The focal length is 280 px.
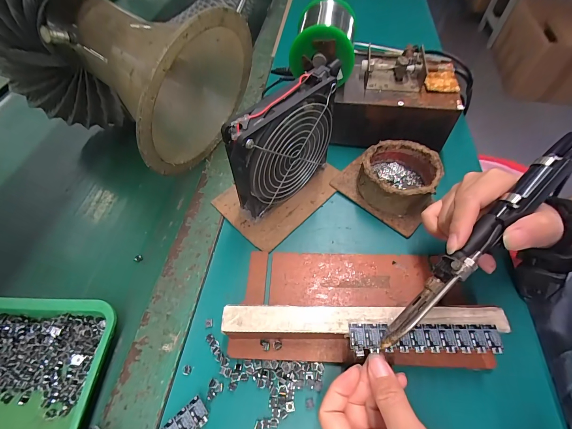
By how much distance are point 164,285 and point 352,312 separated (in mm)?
185

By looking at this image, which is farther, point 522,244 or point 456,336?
point 456,336

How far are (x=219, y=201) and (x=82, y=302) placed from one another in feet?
0.535

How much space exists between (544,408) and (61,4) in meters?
0.560

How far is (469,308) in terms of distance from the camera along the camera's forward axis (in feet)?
0.733

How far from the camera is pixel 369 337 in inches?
8.31

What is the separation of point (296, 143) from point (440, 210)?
0.485 feet

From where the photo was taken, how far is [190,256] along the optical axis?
0.298 meters

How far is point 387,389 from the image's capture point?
181mm

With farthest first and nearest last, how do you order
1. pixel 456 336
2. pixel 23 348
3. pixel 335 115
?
pixel 335 115 > pixel 23 348 > pixel 456 336

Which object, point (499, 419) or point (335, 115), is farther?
point (335, 115)

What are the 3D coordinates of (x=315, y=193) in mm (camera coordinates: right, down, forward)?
(36, -25, 339)

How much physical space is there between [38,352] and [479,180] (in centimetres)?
40.0

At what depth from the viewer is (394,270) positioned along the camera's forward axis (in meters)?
0.276

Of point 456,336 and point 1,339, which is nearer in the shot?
point 456,336

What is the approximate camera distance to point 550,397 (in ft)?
0.724

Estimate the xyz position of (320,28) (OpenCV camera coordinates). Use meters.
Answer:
(0.033, -0.177, 0.267)

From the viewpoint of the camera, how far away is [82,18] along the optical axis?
269mm

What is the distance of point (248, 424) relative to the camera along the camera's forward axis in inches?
8.54

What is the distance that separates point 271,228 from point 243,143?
4.63 inches

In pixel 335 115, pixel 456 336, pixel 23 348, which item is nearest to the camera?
pixel 456 336

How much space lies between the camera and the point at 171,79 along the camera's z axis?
345 millimetres

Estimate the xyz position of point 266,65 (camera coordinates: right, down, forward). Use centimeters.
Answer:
(-3.5, -26.5, 49.8)
